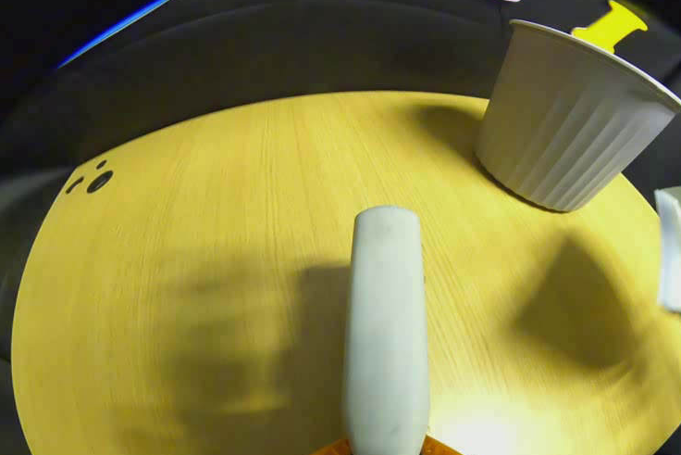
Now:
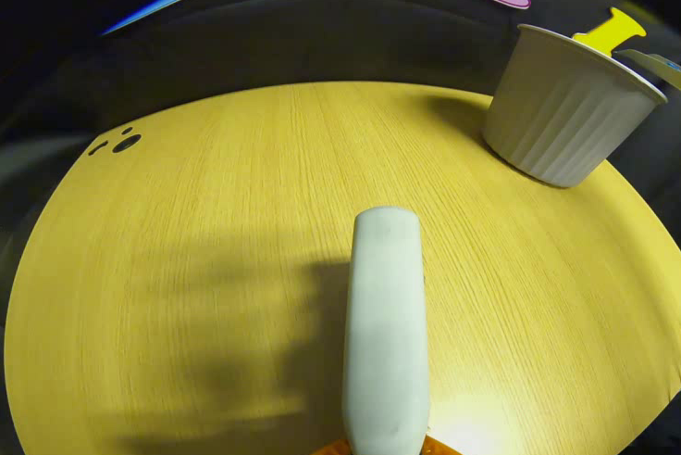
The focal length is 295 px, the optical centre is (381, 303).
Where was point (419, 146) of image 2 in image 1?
[402, 170]
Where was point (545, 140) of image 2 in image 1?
[550, 156]
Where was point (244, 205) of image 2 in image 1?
[208, 257]
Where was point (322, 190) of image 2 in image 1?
[288, 236]
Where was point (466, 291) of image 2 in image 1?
[440, 352]
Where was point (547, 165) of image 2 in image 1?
[550, 187]
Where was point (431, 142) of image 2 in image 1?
[416, 162]
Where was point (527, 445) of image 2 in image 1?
out of view
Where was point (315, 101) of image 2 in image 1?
[291, 118]
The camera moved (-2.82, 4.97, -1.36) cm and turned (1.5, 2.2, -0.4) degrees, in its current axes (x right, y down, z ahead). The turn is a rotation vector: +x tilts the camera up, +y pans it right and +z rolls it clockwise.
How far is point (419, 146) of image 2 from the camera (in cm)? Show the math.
Same point in image 1: (402, 170)
Lens distortion: too large to triangulate
Estimated depth ~ 25.9 cm
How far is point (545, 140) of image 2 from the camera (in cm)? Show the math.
Same point in image 1: (550, 156)
Lens distortion: too large to triangulate
Estimated depth ~ 22.5 cm
